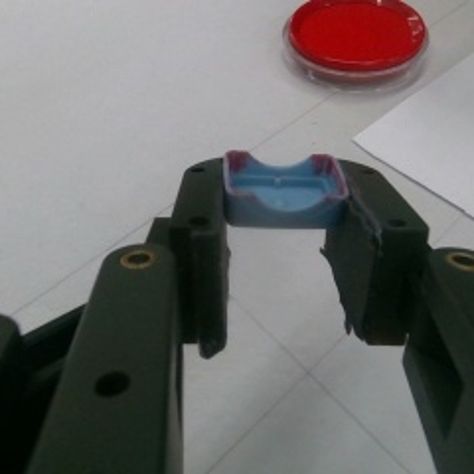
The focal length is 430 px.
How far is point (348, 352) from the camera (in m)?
0.149
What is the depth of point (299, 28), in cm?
24.3
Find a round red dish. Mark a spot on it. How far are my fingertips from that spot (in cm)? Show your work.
Where the fingertips would meet: at (267, 218), depth ≈ 10.8 cm
Round red dish: at (360, 36), depth ≈ 23.7 cm
Forward = object depth - fingertip depth = 23.7 - 10.8 = 12.9 cm
Right of the fingertips ≈ 5.7 cm
Down from the fingertips ≈ -10.7 cm
Distance = √(forward² + right² + down²) = √(12.9² + 5.7² + (-10.7)²) = 17.7 cm
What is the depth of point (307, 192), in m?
0.085
